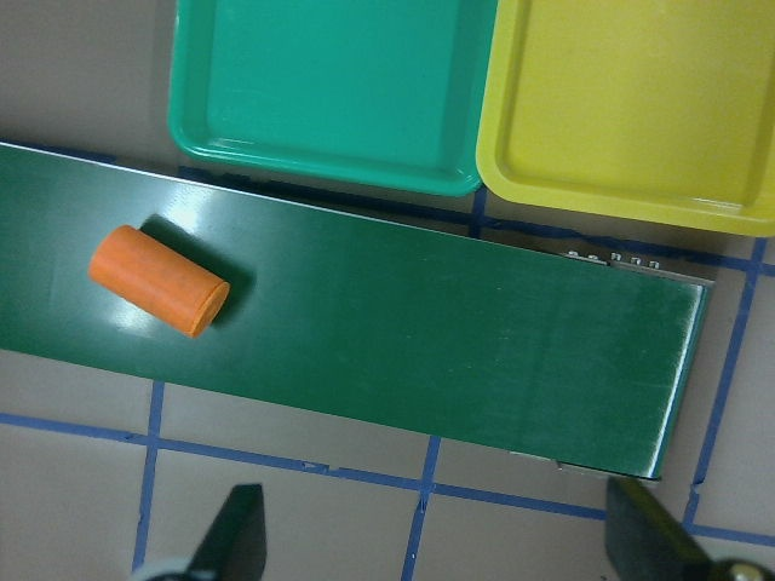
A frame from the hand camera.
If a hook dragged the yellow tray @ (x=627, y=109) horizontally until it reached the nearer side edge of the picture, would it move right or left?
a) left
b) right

b) right

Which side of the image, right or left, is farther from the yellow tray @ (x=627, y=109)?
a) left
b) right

a) left

